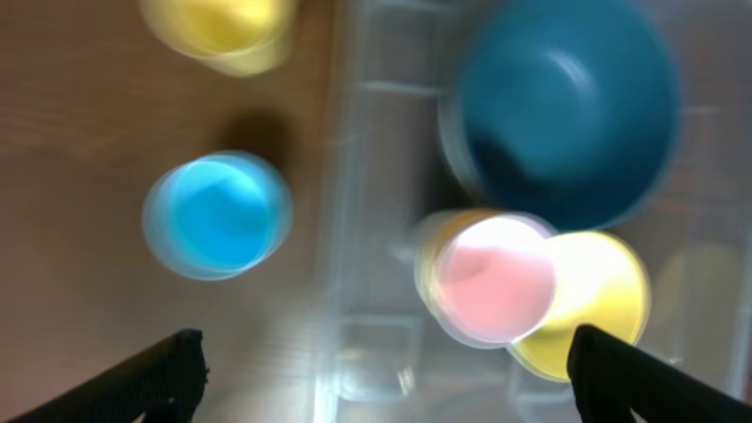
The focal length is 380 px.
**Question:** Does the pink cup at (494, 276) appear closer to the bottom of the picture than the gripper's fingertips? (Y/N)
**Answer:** N.

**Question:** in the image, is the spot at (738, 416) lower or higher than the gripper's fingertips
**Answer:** Lower.

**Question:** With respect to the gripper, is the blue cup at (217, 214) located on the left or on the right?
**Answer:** left

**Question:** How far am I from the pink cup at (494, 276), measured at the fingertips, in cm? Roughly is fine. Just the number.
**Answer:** 15

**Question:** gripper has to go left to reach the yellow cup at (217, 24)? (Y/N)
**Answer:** Y.

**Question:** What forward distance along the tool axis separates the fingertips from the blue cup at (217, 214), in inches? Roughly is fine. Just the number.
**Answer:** 8

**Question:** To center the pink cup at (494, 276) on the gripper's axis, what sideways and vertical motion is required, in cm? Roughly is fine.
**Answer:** 7 right; 6 down

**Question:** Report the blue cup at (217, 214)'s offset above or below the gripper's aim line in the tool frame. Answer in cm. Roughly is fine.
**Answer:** 7 down

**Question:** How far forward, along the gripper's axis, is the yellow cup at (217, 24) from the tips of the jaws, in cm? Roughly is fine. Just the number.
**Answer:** 22

